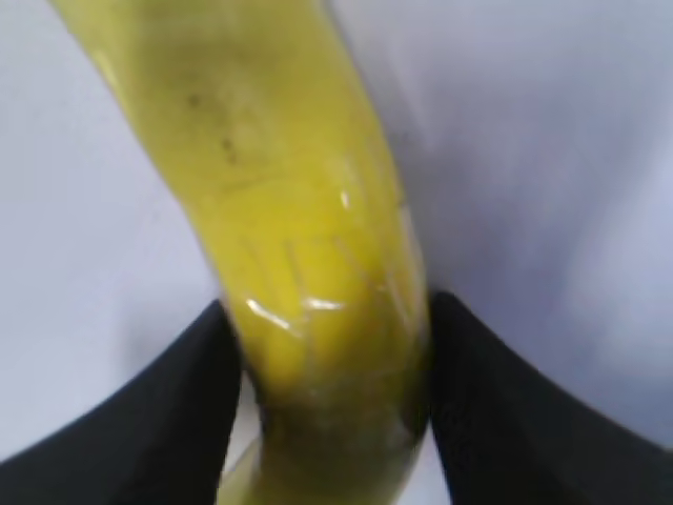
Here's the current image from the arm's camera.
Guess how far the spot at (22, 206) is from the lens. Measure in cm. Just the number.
12.0
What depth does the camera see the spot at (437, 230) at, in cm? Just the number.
11.7
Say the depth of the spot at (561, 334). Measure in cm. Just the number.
12.5
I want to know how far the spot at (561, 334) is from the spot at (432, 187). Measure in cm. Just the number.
4.9
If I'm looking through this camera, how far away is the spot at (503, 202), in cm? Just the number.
11.3
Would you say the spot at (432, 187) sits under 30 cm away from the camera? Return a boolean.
True
